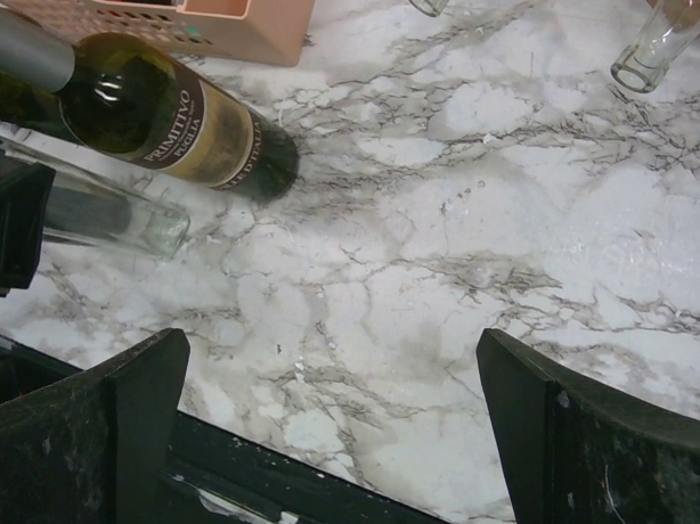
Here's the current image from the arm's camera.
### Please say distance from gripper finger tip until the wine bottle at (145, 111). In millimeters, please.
214

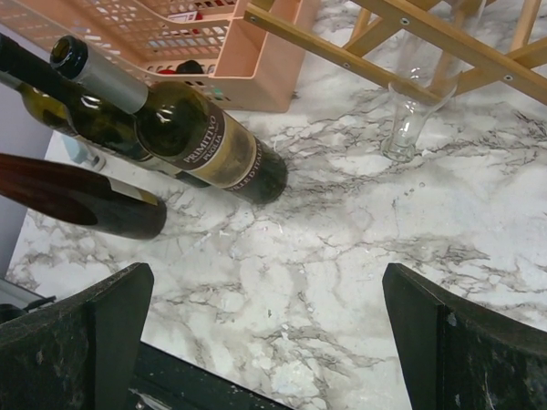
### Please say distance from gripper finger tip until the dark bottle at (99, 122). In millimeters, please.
334

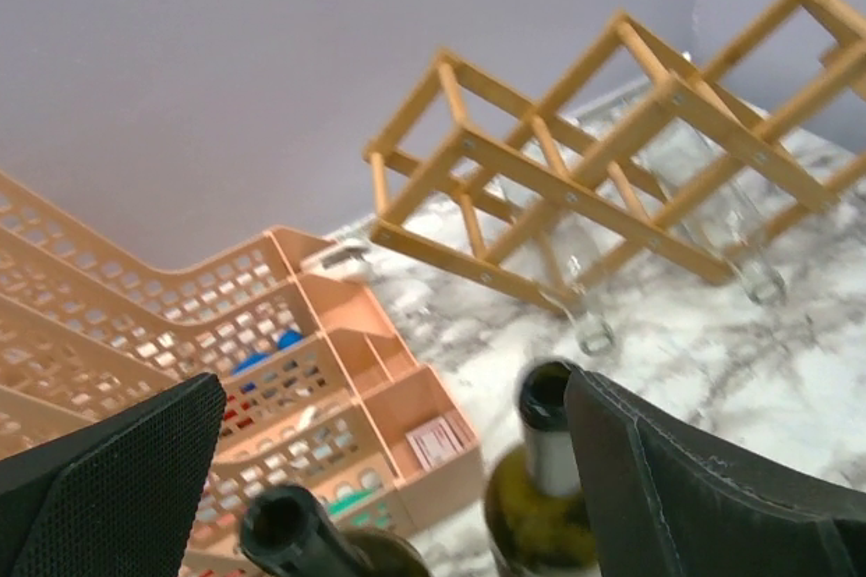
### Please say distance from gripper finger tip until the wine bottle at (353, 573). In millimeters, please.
129

